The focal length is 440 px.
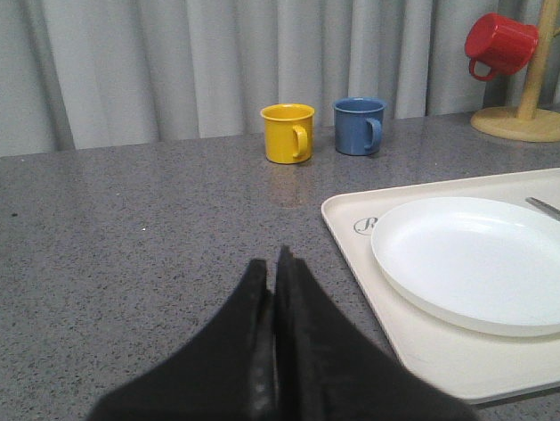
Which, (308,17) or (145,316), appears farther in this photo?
(308,17)

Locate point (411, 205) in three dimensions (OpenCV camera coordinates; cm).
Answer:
(13.6, -0.5, 45.1)

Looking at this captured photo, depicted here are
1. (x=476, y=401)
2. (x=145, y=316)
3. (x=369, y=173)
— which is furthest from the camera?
(x=369, y=173)

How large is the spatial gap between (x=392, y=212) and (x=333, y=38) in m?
0.388

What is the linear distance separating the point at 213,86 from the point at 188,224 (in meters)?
0.300

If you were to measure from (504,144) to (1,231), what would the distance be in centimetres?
66.2

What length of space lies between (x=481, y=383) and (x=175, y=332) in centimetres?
21.2

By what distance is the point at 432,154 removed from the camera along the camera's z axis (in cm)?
62.2

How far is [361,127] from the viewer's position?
1.990ft

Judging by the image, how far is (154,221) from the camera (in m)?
0.484

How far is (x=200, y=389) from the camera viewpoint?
6.3cm

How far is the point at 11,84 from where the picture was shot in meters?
0.636

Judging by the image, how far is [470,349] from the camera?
12.10 inches

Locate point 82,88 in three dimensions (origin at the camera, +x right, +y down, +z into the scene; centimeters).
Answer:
(-29.8, -18.3, 65.6)

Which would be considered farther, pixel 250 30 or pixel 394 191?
pixel 250 30

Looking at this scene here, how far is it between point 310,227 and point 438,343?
18.3 centimetres

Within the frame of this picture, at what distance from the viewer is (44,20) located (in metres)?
0.613

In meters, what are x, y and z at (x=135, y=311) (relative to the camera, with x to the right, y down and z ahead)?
(-0.116, 0.081, 0.357)

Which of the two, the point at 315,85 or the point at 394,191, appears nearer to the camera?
the point at 394,191

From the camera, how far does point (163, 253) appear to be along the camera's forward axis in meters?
0.426

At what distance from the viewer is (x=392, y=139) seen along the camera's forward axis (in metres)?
0.684

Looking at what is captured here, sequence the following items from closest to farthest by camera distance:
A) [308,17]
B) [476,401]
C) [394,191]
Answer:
[476,401] → [394,191] → [308,17]

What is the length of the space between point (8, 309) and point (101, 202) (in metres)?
0.187
